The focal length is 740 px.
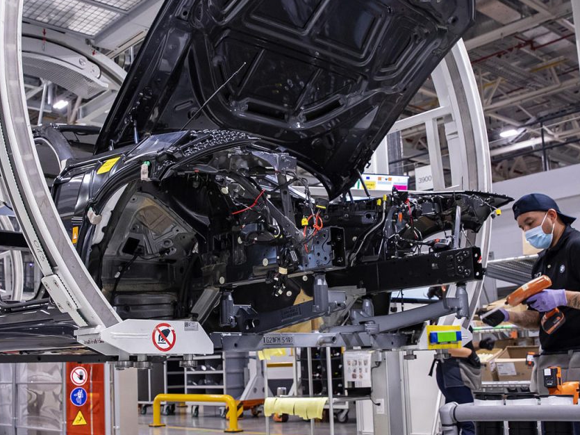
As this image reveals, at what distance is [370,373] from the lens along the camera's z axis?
23.6 ft

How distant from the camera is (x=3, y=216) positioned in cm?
479

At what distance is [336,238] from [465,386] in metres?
2.45

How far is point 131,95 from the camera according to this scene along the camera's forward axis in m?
3.49

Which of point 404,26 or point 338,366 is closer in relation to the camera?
point 404,26

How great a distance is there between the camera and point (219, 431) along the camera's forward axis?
11.6 m

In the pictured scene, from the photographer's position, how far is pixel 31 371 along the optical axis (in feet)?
34.3

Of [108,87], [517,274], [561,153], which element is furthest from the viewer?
[561,153]

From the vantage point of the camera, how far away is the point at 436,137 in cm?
467

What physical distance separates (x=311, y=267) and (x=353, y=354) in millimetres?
5317

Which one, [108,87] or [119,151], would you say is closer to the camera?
[119,151]

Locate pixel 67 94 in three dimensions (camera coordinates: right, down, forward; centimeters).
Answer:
(-214, -118, 706)

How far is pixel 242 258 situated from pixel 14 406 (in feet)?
30.3

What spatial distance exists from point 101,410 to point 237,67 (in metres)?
6.40

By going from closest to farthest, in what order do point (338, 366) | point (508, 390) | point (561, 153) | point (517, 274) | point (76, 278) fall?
point (76, 278), point (508, 390), point (517, 274), point (338, 366), point (561, 153)

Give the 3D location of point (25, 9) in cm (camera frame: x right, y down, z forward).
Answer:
(-187, -147, 522)

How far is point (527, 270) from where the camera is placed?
8884 millimetres

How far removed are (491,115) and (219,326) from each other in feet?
46.8

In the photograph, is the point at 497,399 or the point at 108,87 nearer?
the point at 497,399

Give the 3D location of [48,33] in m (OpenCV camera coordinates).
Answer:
(-1.74, -1.33, 5.31)

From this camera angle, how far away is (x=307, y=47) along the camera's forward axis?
3643 millimetres

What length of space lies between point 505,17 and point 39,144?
9.31m

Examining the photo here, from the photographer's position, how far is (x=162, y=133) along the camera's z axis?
3.44 metres
